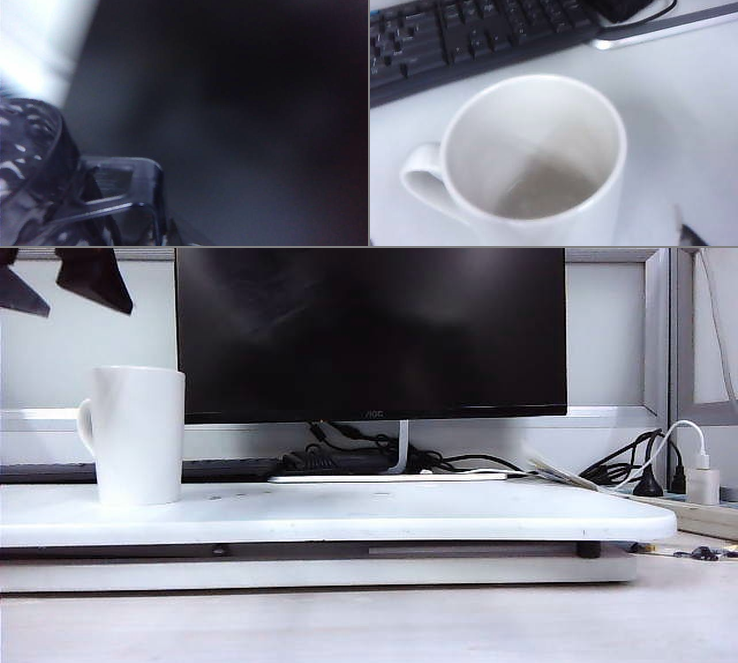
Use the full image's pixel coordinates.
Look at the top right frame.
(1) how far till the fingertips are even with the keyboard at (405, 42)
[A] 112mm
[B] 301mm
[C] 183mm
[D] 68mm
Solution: [B] 301mm
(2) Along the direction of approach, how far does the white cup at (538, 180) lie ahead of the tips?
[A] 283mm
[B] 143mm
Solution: [B] 143mm
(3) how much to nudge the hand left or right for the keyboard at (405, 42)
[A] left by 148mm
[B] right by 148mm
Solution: [A] left by 148mm
